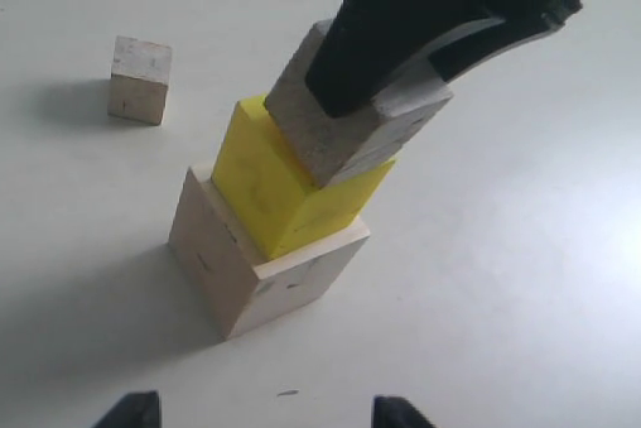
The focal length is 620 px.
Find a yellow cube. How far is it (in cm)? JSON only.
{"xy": [261, 179], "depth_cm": 30.1}
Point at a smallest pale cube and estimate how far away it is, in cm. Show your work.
Pixel: (140, 66)
Endpoints: (133, 118), (145, 42)
Size in the image = √((145 - 133)² + (118 - 42)²) = 77 px
Physical size ≈ 5.2 cm
Distance = focal length · physical size / size in the image = 620 · 5.2 / 77 = 41.9 cm
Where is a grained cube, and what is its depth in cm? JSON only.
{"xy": [337, 148], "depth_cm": 25.9}
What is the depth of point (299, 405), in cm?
37.5
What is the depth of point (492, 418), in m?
0.41
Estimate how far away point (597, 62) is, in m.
0.67
